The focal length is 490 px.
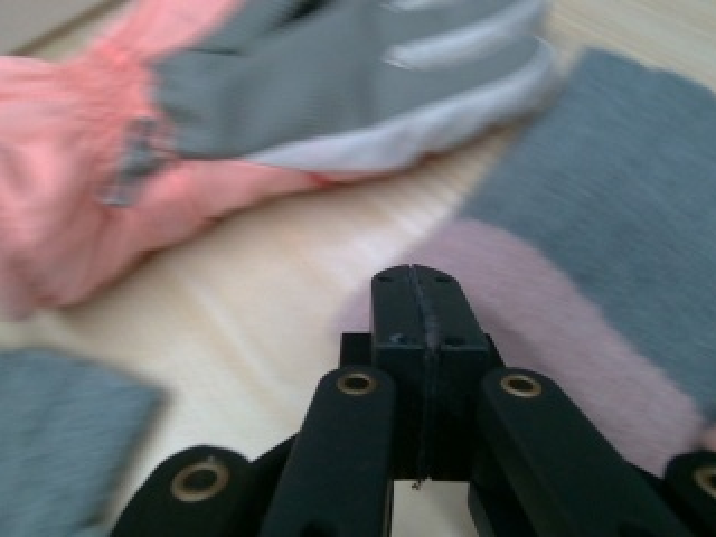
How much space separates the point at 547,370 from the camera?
13.4 cm

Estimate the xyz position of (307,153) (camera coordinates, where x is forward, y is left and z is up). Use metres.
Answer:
(0.149, 0.015, 0.035)

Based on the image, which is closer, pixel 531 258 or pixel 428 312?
pixel 428 312

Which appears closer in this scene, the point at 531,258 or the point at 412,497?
the point at 412,497

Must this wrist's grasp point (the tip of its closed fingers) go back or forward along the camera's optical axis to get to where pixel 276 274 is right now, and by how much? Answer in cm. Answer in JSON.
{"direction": "forward", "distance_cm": 4.6}

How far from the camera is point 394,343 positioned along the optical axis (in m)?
0.074

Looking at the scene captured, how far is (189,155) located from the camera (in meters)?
0.141

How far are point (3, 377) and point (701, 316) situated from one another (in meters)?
0.210

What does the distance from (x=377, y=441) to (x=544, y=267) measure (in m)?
0.108

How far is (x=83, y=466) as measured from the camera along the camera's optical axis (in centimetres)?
13.6

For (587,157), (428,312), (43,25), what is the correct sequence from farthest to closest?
(43,25) > (587,157) > (428,312)

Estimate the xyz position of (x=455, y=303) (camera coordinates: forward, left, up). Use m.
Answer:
(0.087, -0.017, -0.006)

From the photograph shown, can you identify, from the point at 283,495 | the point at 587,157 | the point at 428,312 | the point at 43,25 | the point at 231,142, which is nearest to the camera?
the point at 283,495

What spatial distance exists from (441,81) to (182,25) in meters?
0.086

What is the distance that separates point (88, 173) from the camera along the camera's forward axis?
0.131m

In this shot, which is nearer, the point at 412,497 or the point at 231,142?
the point at 412,497

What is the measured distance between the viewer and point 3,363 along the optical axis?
155 millimetres

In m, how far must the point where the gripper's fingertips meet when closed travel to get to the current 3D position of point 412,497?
0.051

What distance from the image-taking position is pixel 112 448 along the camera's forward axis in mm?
138

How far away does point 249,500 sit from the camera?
0.055 meters

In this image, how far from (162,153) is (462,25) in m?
0.107

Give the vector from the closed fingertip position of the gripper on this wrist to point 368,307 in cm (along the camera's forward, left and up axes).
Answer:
(3.6, 0.7, -0.5)

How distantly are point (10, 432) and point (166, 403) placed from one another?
0.048 metres

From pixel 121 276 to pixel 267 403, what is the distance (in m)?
0.070

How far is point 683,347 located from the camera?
0.433 ft

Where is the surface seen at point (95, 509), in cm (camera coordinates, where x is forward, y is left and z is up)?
(13.0, 7.1, -6.5)

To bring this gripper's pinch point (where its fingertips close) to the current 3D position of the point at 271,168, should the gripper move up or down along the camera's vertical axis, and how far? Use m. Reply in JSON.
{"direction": "up", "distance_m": 0.037}
